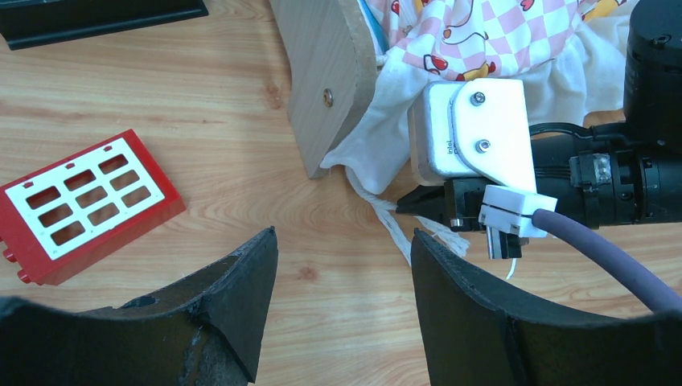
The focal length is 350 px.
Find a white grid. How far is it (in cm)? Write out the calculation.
Location: (81, 202)
Edge pixels: (68, 162), (105, 231)
Size in the image = sqrt((105 - 68)^2 + (231 - 162)^2) = 78 px
Actual size ≈ 5.3 cm
Depth = focal length * actual size / size in the image = 350 * 5.3 / 78 = 23.8 cm
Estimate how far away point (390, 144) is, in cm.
23.6
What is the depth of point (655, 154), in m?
0.165
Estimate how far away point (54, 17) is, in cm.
26.9
